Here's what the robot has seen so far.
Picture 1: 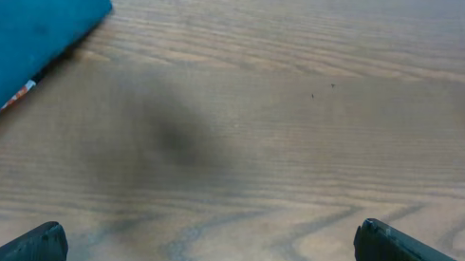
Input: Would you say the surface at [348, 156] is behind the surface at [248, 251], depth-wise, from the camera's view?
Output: Yep
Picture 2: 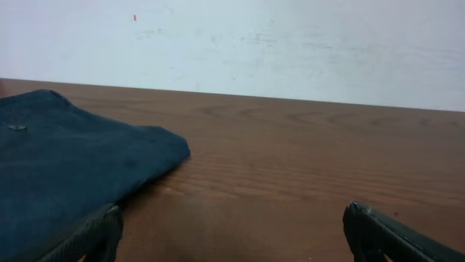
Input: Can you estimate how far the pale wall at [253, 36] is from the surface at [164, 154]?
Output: ~35.6 cm
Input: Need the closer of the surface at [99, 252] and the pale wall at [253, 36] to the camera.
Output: The surface at [99, 252]
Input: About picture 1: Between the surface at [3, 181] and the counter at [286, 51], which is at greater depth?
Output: The counter at [286, 51]
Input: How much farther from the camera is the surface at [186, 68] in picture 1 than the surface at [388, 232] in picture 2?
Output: 30.9 cm
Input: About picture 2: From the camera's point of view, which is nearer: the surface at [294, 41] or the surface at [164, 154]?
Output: The surface at [164, 154]
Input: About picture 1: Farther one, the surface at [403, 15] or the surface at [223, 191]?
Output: The surface at [403, 15]
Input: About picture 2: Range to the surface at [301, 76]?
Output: ~58.7 cm
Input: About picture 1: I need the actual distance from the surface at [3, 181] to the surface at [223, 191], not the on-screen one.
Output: ~21.3 cm
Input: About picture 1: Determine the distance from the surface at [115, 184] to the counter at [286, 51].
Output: ~28.1 cm
